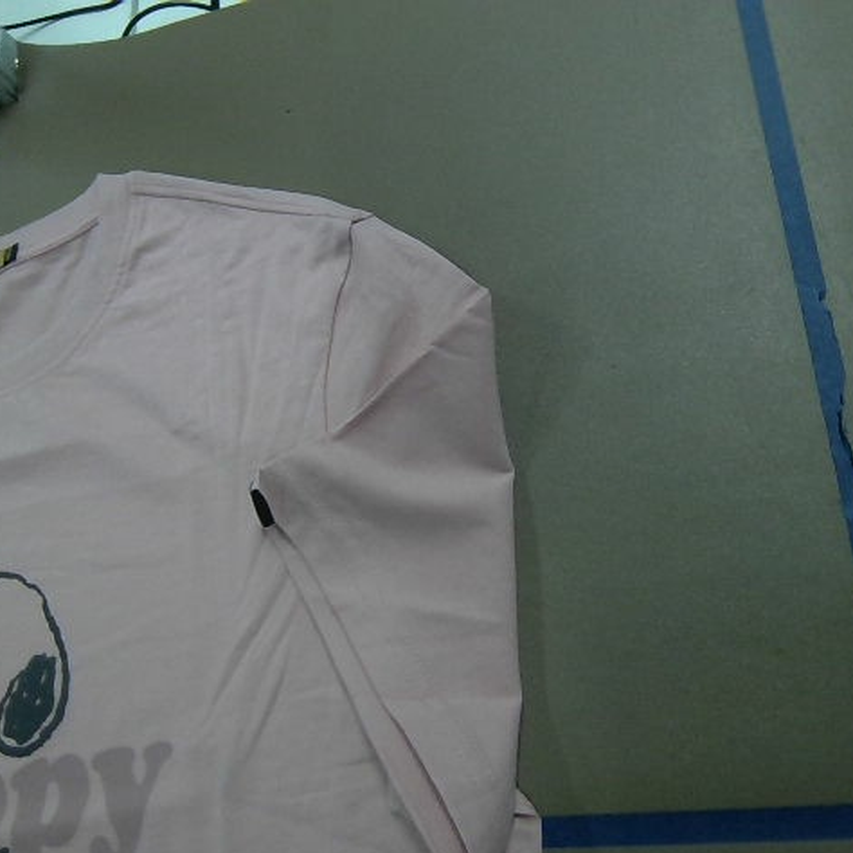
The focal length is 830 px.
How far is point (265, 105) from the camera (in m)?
0.41
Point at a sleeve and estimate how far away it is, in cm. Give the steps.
Pixel: (395, 504)
Opposite edges: (365, 220), (410, 812)
Span in pixels = √((410 − 365)² + (812 − 220)²) = 594 px
Physical span ≈ 24.0 cm
Distance from the camera = focal length × physical span ÷ span in pixels = 830 × 24.0 ÷ 594 = 33.5 cm
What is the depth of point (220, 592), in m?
0.34
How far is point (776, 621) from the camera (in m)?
0.28
